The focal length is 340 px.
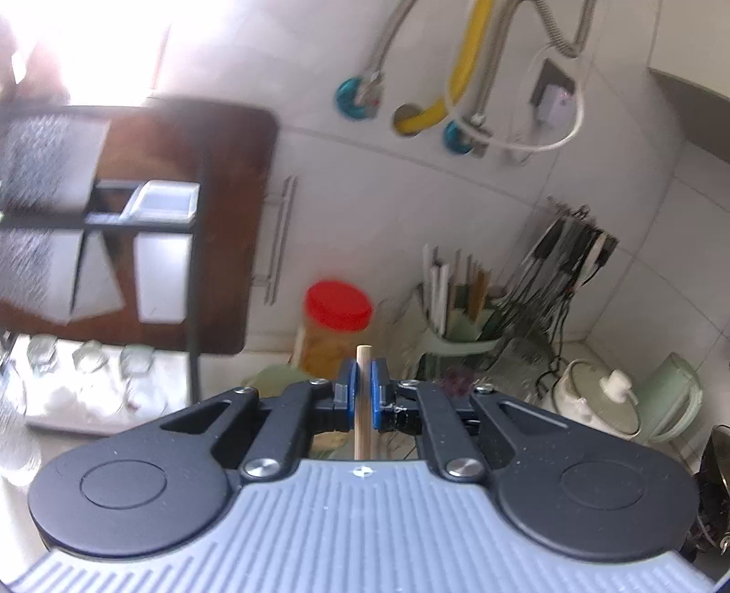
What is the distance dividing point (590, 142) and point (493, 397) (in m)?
0.662

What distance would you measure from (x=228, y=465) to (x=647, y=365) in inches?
46.23

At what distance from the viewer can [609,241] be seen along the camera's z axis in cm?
71.0

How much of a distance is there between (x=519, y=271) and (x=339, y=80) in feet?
1.433

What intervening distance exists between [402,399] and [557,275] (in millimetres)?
561

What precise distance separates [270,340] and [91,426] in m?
0.312

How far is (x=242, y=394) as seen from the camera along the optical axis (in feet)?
0.294

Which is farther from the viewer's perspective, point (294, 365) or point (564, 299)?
point (564, 299)

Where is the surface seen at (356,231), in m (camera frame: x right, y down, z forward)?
(-0.011, -0.076, 0.465)

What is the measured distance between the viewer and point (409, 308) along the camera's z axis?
52.5cm

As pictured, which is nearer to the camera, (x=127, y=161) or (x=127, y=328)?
(x=127, y=161)

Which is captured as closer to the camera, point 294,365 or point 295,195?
point 295,195

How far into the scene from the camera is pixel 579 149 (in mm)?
517

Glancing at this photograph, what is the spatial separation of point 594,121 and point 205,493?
73.8 cm

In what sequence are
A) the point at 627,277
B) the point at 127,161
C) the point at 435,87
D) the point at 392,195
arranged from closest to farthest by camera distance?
the point at 127,161 → the point at 435,87 → the point at 392,195 → the point at 627,277

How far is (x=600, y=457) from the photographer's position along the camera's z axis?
0.174ft

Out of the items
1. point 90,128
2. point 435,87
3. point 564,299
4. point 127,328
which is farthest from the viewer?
point 564,299

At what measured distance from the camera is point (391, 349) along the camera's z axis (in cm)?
47.1

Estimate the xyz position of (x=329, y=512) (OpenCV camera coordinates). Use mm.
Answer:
(-6, 38, 48)

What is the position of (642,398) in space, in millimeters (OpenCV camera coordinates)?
(662, 266, 577)

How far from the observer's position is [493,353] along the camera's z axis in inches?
21.53

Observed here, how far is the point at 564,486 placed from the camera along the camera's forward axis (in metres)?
0.047

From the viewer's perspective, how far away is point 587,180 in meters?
0.573
